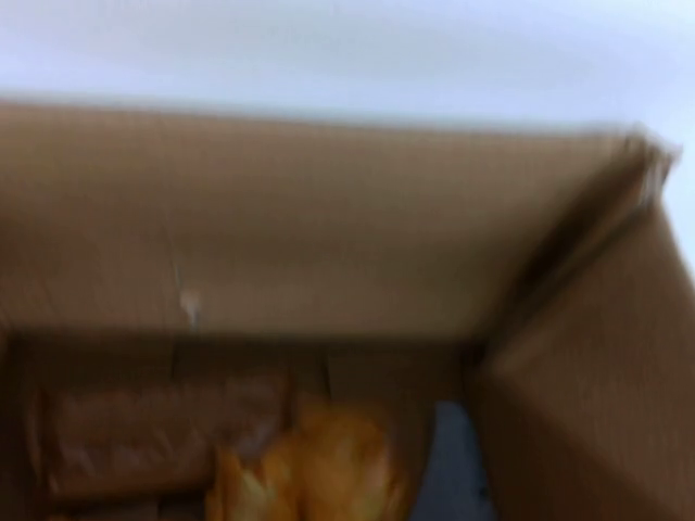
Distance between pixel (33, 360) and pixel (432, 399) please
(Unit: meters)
Somewhere around 0.208 meters.
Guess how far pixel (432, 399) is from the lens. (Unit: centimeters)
I'd estimate 36.3 centimeters.
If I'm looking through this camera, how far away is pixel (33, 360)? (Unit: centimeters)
Its depth is about 32.3 centimeters.
